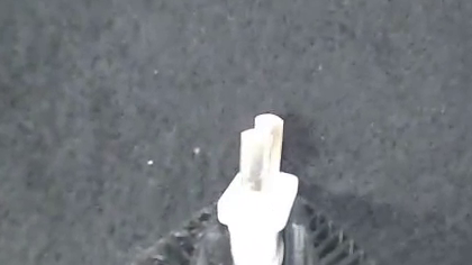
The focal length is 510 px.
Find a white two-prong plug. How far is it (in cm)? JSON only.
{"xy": [257, 228], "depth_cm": 11.1}
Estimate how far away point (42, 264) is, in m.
0.121
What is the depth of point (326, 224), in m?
0.112
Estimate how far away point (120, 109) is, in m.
0.116
